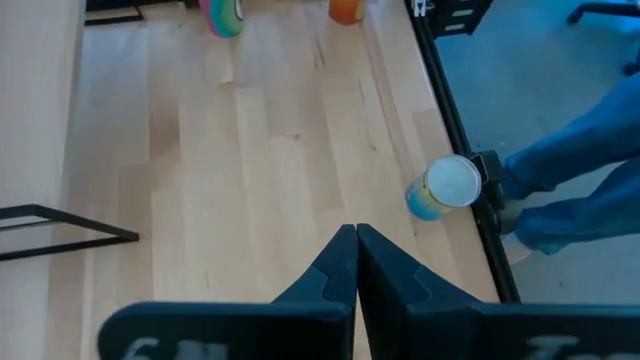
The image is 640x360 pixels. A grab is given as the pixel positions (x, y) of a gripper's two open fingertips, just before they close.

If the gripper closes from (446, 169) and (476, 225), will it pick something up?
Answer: No

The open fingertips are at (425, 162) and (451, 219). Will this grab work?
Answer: Yes

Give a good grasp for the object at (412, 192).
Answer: [[423, 161], [467, 213]]

